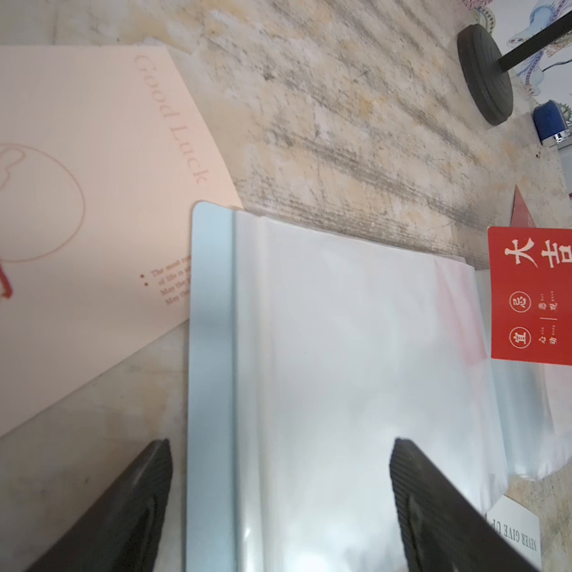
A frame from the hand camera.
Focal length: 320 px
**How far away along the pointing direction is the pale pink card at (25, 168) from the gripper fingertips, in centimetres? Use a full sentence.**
To be level with the pale pink card at (25, 168), the gripper must still advance 3.2 cm.

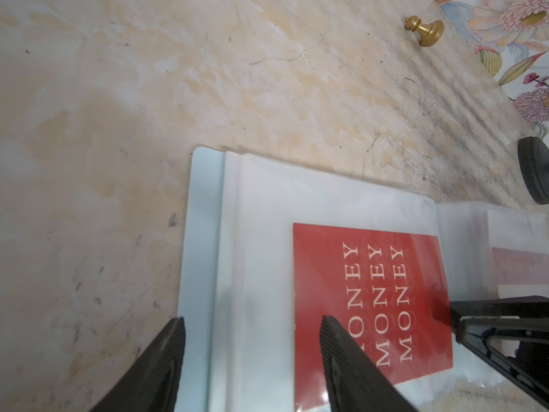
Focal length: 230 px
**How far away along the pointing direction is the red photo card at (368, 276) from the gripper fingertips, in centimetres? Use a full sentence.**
To be level with the red photo card at (368, 276), the gripper must still advance 4.8 cm.

